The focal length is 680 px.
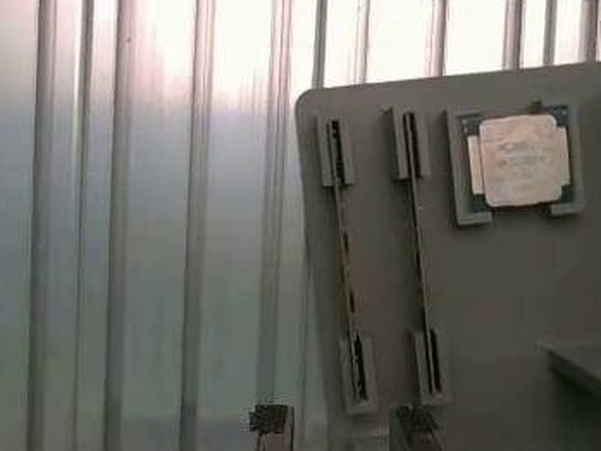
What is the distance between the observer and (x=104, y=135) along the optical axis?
34.5 cm

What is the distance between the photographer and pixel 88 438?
1.151 ft

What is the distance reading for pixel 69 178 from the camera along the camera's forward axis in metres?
0.346

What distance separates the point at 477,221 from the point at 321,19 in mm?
129

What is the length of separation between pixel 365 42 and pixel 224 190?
10.5 cm

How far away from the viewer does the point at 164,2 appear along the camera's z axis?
34.5 centimetres

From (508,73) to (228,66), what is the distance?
0.143m

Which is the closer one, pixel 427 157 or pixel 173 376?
pixel 427 157

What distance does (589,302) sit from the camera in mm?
346

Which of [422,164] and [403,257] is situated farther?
[403,257]

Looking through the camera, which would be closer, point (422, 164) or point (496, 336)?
point (422, 164)

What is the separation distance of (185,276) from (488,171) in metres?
0.161

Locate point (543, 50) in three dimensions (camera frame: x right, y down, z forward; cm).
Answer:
(12.6, -9.1, 34.9)

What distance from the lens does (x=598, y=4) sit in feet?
1.147

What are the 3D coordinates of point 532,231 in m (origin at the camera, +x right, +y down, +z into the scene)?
(0.118, 0.003, 0.344)

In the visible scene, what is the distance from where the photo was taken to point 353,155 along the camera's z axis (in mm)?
340

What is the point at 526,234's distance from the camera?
34.4cm

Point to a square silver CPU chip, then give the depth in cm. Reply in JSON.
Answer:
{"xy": [520, 162], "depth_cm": 33.0}
